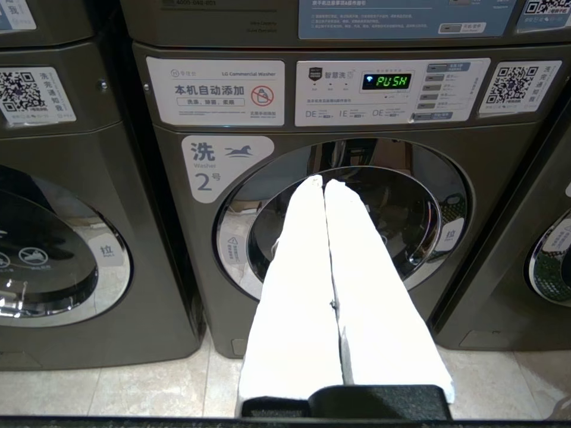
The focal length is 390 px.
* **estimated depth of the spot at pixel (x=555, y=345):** 121.2cm
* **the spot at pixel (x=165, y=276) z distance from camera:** 93.2cm
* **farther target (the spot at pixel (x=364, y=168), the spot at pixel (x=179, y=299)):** the spot at pixel (x=179, y=299)
